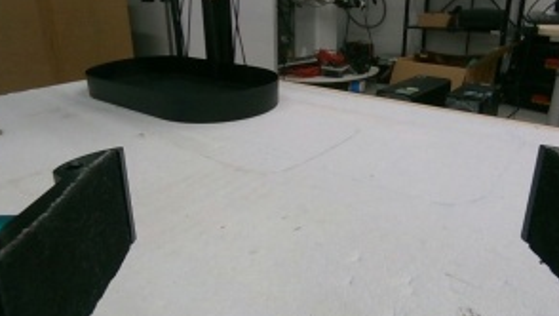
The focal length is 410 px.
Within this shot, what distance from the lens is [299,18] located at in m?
3.295

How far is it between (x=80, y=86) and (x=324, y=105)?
365 mm

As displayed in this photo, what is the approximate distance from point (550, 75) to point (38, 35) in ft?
8.888

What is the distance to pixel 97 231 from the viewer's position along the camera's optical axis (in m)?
0.081

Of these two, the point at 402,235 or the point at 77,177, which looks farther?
the point at 402,235

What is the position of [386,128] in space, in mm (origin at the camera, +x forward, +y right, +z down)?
(401, 105, -29)

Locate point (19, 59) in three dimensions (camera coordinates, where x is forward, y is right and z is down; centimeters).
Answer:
(171.9, -108.8, -41.2)

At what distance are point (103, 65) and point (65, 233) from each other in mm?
592

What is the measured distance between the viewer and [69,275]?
7.0 centimetres

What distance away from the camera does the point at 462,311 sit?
18.2 centimetres

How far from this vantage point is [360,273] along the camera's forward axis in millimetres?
208

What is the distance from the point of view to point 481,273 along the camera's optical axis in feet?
0.670

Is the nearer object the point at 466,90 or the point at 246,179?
the point at 246,179

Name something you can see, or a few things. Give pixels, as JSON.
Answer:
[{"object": "tray", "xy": [185, 96]}]

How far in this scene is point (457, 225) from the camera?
243mm

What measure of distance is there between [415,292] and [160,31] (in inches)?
94.29

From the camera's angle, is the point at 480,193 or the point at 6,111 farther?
the point at 6,111

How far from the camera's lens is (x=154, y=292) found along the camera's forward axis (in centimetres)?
19.9
